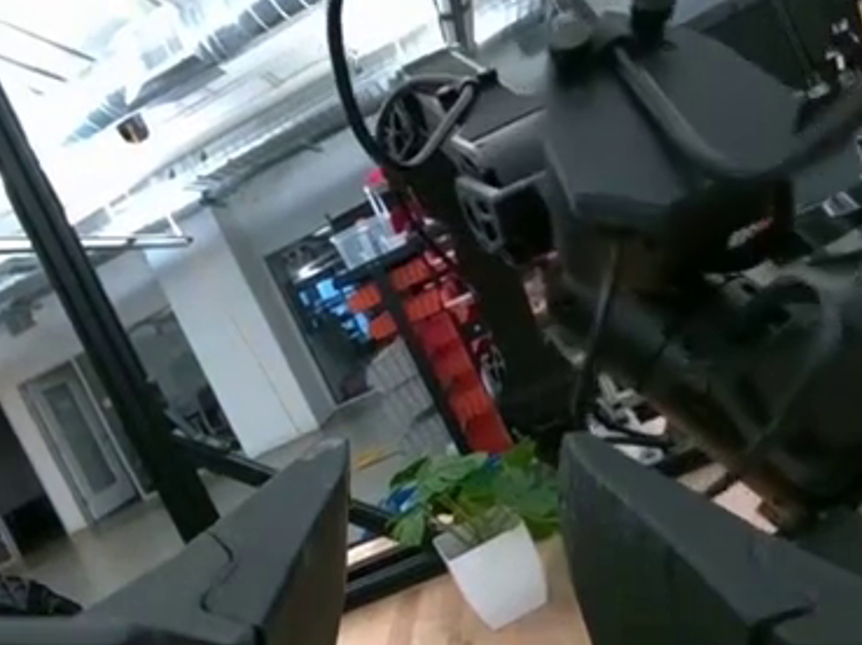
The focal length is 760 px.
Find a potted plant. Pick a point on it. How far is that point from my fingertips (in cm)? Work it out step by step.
Where the fingertips would meet: at (448, 466), depth ≈ 10.9 cm
Potted plant: at (477, 498), depth ≈ 57.9 cm
Forward = object depth - fingertip depth = 57.9 - 10.9 = 47.0 cm
Right of the fingertips ≈ 6.8 cm
Down from the fingertips ≈ 10.5 cm
Straight-line distance = sqrt(forward^2 + right^2 + down^2) = sqrt(47.0^2 + 6.8^2 + 10.5^2) = 48.6 cm
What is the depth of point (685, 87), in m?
0.21
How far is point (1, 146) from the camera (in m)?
0.71
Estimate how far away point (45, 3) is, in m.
3.58
